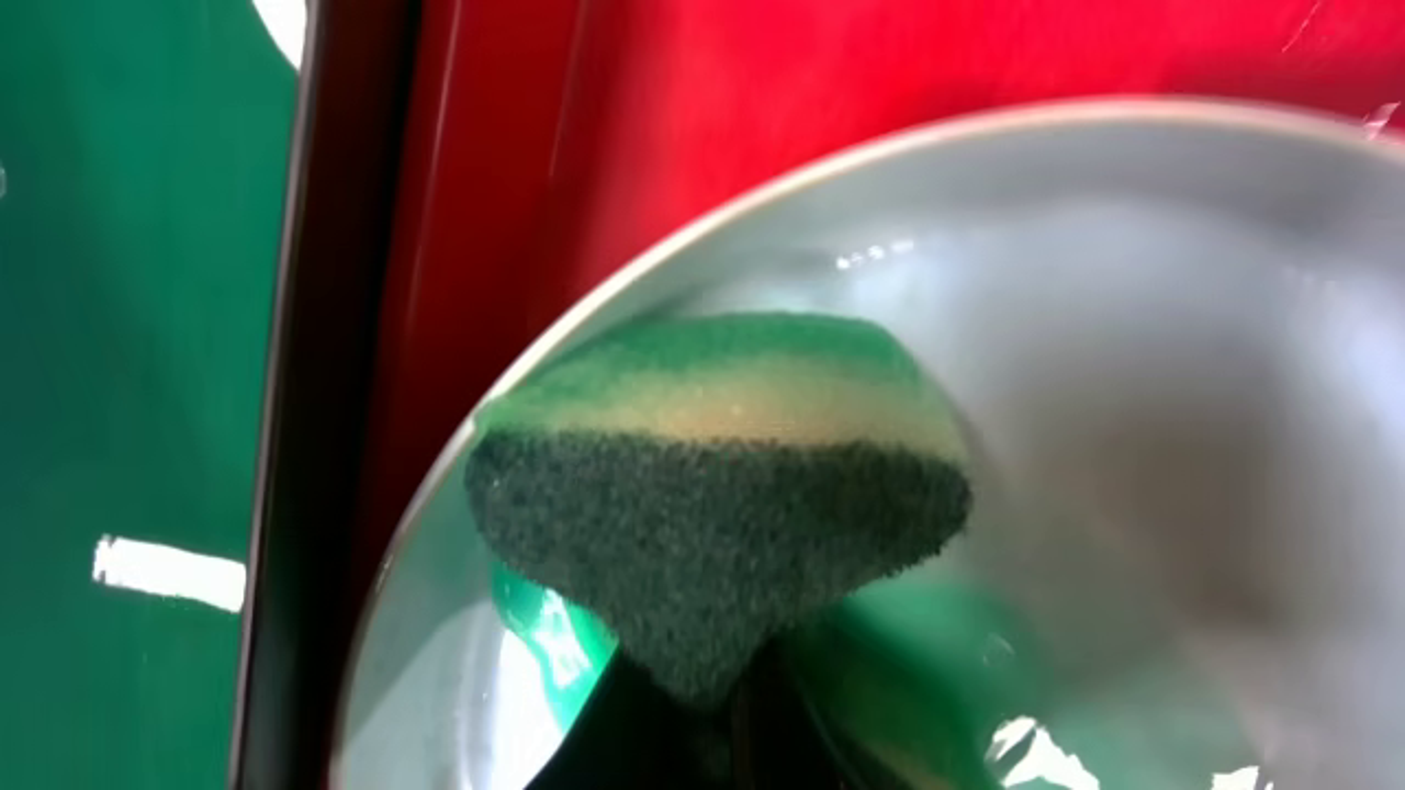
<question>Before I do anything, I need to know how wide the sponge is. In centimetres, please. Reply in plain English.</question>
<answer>Just about 4.8 cm.</answer>
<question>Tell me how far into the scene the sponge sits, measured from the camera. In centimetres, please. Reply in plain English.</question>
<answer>It's roughly 7.0 cm from the lens.</answer>
